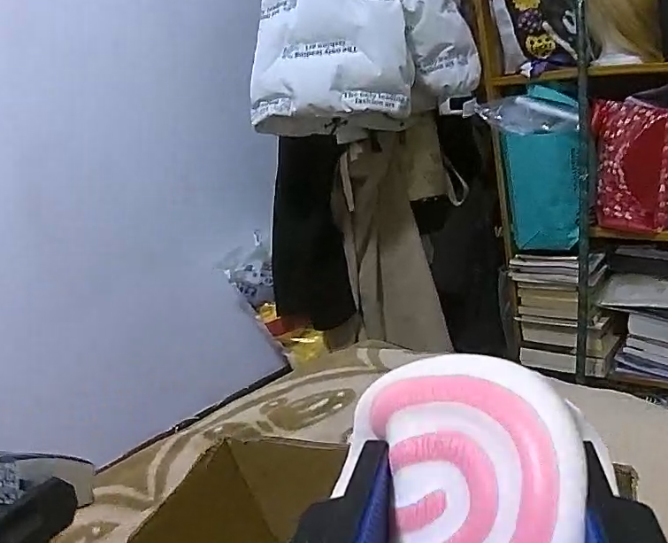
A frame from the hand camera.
Prompt: How much distance separates the camera from point x=495, y=218?
Response: Approximately 1.24 m

Prompt: does point x=594, y=536 exceed 0.06 m in distance from the camera
Response: Yes

Prompt: Determine whether point x=117, y=80 is located at a distance greater than 0.5 m from the camera.
Response: Yes

